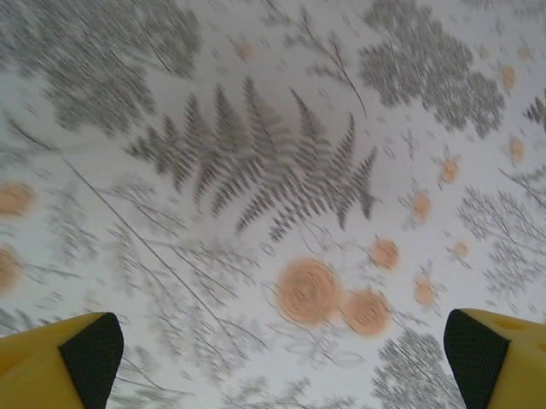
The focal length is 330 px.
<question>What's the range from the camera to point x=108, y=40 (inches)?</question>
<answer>Roughly 7.9 in.</answer>
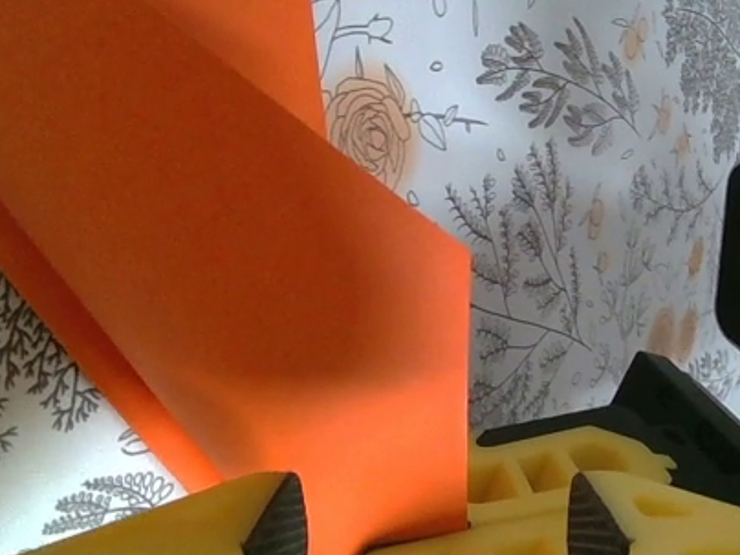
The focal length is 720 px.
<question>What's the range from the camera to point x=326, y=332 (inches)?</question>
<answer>Roughly 4.0 in.</answer>
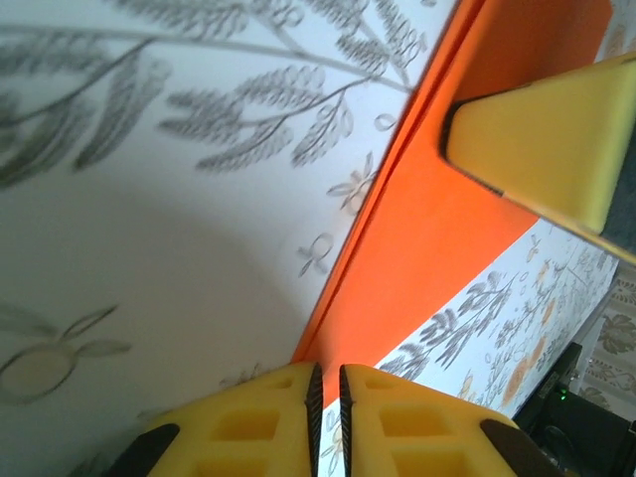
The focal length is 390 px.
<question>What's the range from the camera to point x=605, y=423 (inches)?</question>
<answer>Roughly 12.9 in.</answer>
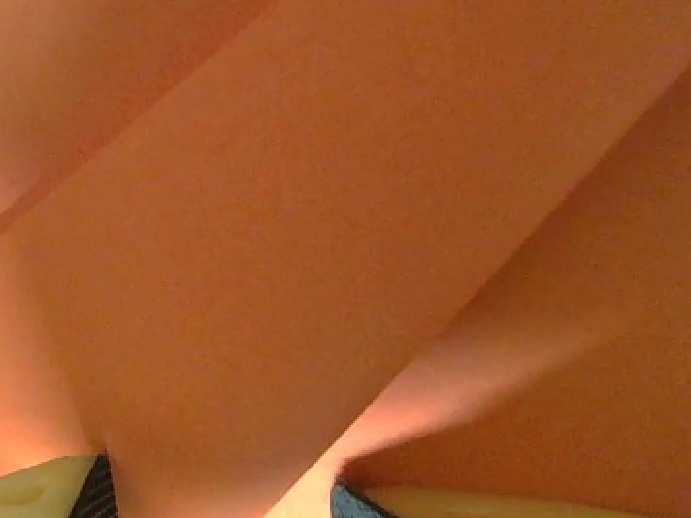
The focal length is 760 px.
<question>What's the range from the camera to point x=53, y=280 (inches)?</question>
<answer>Roughly 3.1 in.</answer>
